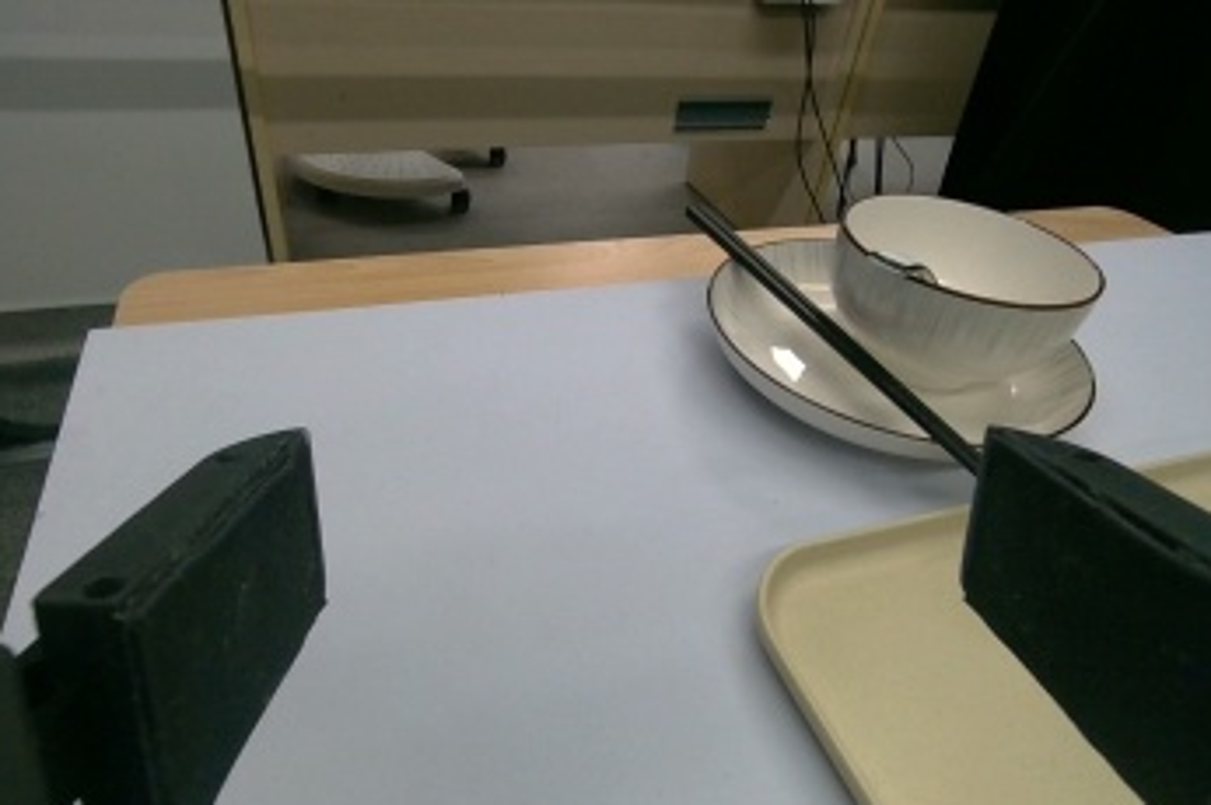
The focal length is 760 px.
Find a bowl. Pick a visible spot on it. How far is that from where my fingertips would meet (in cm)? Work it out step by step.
Where the fingertips would meet: at (628, 470), depth ≈ 11.4 cm
Bowl: at (953, 250), depth ≈ 38.8 cm
Ahead = object depth - fingertip depth = 38.8 - 11.4 = 27.4 cm
Right of the fingertips ≈ 19.0 cm
Down from the fingertips ≈ -9.5 cm
Distance = sqrt(ahead^2 + right^2 + down^2) = sqrt(27.4^2 + 19.0^2 + (-9.5)^2) = 34.7 cm
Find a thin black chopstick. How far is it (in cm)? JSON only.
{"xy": [834, 341], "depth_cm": 33.9}
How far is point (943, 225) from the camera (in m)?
0.388
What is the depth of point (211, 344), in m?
0.358
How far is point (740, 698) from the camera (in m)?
0.236
